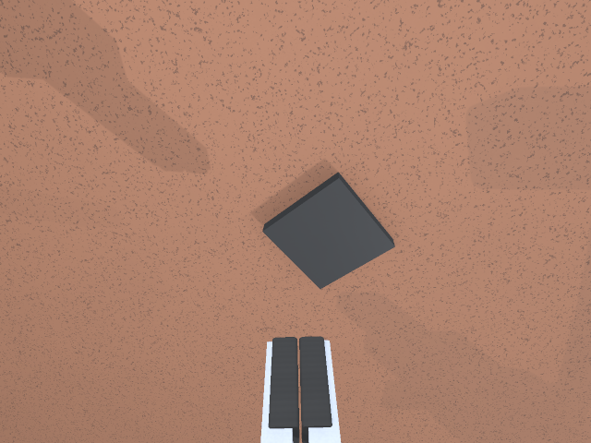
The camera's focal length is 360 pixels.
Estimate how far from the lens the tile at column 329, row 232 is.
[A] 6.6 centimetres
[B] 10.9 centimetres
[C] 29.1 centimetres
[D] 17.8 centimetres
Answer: D
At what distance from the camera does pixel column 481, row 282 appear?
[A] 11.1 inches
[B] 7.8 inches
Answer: B
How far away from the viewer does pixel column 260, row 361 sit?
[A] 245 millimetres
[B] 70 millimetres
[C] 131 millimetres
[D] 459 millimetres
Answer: A
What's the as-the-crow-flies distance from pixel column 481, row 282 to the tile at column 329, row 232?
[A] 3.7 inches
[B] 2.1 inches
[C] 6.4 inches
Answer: A
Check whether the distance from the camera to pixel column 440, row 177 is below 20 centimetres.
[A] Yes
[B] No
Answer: A
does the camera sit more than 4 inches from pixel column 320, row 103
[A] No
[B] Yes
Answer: B
